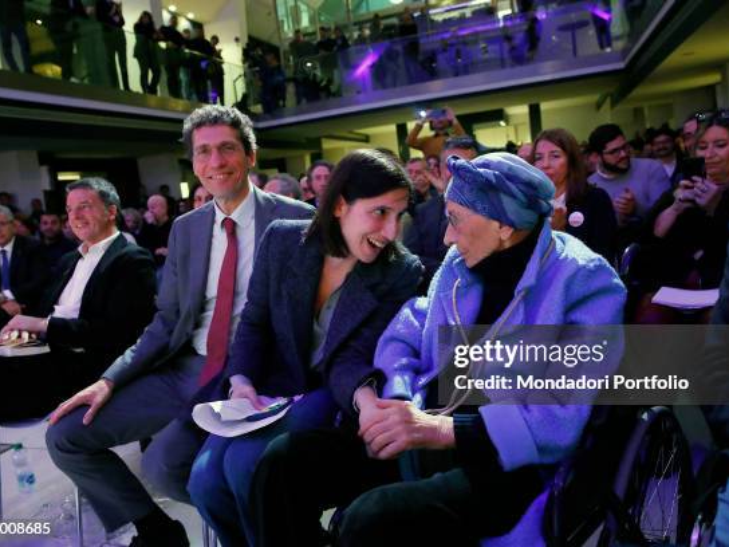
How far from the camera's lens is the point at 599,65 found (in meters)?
12.3

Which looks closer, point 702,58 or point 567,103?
point 702,58

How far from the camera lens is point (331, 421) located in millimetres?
1673

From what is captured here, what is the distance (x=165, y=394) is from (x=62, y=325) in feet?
1.67

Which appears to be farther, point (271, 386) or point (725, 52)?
point (725, 52)

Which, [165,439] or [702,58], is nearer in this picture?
[165,439]

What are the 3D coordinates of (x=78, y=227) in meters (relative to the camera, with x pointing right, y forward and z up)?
(-1.18, 2.57, 0.19)

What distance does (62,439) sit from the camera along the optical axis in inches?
78.5

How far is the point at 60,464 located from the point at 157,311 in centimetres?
66

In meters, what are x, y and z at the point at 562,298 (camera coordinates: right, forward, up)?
(0.43, 1.34, -0.05)

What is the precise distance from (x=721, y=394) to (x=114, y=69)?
36.7 ft

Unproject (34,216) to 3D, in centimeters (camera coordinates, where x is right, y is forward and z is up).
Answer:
(-564, 1064, 97)

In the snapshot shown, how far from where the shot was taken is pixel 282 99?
15000 mm

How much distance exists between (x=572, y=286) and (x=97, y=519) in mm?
2139

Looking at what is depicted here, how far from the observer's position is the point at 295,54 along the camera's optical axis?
15008mm

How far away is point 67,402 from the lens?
2.03 m

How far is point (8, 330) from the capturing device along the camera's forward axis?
237 centimetres

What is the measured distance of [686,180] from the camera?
255cm

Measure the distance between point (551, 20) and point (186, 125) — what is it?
37.4 feet

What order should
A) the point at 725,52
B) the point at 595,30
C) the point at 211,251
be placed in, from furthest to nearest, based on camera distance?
the point at 595,30
the point at 725,52
the point at 211,251

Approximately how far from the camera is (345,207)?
1741 millimetres

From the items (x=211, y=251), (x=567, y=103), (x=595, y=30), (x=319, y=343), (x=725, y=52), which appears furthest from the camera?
(x=567, y=103)

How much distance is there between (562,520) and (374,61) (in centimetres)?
1370
